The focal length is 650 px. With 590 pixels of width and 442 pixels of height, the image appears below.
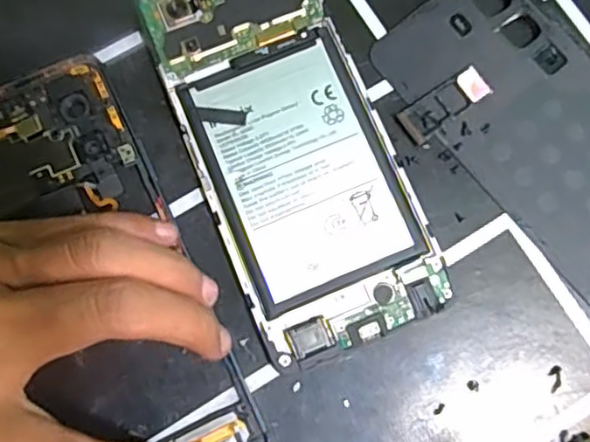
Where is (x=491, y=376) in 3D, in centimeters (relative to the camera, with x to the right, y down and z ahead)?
(7.2, 5.6, 24.6)

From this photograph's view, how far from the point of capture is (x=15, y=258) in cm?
20.3

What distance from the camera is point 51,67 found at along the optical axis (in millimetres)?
249

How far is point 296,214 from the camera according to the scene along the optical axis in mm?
246

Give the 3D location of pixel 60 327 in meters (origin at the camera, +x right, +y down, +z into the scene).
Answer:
(-0.068, 0.030, 0.193)

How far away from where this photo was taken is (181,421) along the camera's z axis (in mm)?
242

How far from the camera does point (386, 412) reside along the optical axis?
0.244 m

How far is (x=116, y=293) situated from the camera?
195mm

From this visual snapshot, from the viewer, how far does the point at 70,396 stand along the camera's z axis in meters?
0.242

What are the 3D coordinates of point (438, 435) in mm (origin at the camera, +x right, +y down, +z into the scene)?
(52, 76, 243)

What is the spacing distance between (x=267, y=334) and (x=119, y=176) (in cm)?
8.3

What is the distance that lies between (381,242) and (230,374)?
74mm

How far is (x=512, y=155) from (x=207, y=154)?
12.1 centimetres

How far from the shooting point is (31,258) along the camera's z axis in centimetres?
20.3

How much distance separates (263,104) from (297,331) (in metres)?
0.087

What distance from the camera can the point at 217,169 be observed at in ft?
0.818

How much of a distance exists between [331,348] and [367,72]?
0.360 ft

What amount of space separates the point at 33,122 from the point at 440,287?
16.8 centimetres
